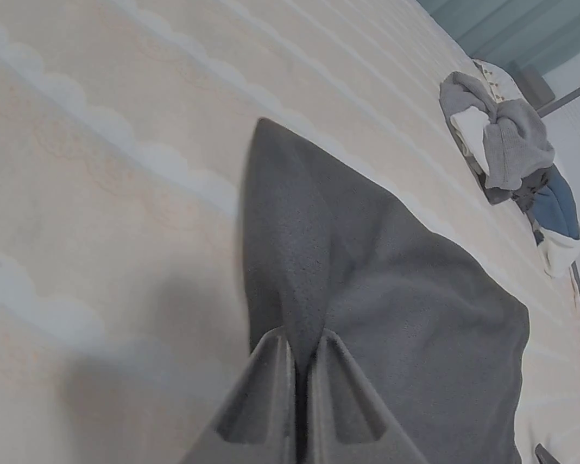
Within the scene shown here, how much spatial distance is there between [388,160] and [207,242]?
0.549 ft

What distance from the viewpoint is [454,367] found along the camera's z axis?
0.181m

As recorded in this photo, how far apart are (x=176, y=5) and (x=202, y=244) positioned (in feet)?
0.536

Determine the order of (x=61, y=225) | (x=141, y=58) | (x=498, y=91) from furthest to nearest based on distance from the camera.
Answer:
(x=498, y=91) → (x=141, y=58) → (x=61, y=225)

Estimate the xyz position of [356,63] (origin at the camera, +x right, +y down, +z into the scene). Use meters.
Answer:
(0.069, -0.172, 0.253)

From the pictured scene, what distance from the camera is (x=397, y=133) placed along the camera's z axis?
0.249m

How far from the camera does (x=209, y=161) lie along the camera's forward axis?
0.429 ft

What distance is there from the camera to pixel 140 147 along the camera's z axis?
0.113 metres

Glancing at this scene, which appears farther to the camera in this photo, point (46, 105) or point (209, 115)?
point (209, 115)

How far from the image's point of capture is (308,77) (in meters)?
0.197

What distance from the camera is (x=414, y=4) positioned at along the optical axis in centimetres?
69.8

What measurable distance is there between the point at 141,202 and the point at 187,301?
0.144 ft

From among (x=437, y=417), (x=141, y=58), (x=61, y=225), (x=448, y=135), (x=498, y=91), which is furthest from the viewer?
(x=498, y=91)

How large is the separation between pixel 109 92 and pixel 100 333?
10.5 cm

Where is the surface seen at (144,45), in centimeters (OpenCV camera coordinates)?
(-8.3, -10.0, 12.5)

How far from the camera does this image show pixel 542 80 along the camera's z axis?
1047 mm

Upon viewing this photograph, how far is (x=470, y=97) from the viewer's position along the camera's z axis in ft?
1.212

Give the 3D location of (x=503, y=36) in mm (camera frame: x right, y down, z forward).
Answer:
(1148, -1007, 1033)

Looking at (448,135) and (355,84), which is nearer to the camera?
(355,84)

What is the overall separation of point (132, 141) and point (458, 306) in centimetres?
23.9

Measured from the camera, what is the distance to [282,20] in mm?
205

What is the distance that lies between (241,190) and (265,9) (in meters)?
0.181

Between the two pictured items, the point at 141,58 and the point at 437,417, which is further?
the point at 437,417
